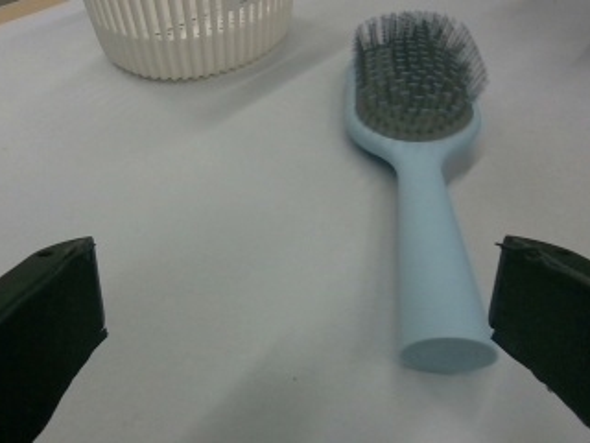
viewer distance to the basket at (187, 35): 23.7 cm.
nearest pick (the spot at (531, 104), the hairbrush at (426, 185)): The hairbrush at (426, 185).
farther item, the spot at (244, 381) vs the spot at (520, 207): The spot at (520, 207).
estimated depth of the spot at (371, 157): 23.6 cm.
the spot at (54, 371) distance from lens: 6.8 cm.
